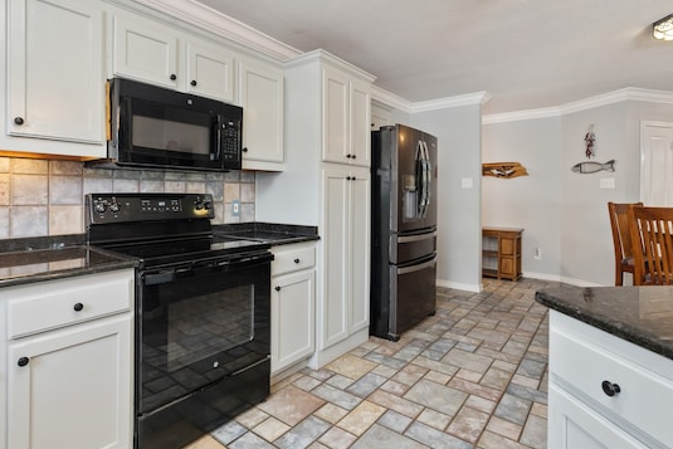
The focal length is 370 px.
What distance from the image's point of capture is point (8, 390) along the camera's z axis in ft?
3.96

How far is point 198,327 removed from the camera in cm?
176

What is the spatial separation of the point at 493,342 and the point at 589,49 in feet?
8.28

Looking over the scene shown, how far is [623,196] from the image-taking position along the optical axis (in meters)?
4.49

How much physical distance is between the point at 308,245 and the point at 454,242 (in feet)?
9.16

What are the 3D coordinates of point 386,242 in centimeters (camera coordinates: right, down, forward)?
(41, 14, 305)

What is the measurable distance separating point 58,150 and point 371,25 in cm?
211

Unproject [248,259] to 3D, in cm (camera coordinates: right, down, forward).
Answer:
(-48, 19, 197)

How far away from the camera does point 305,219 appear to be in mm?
2572

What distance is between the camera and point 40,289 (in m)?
1.26

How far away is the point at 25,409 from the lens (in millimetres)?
1244

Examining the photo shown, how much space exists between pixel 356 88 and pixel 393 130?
1.44ft

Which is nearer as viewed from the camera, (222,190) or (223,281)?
(223,281)

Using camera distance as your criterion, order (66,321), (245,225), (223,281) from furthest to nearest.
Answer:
(245,225) → (223,281) → (66,321)

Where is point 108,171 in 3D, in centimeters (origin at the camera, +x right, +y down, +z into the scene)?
(-128, -30, 200)

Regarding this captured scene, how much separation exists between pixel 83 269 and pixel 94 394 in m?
0.51

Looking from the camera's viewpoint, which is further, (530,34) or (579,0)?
(530,34)

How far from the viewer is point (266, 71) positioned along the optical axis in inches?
97.7

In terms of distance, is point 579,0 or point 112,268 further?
point 579,0

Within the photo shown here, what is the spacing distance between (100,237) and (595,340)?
2156mm

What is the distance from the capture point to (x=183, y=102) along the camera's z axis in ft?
6.45

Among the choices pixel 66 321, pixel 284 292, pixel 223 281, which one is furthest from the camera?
pixel 284 292

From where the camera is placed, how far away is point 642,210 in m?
2.56
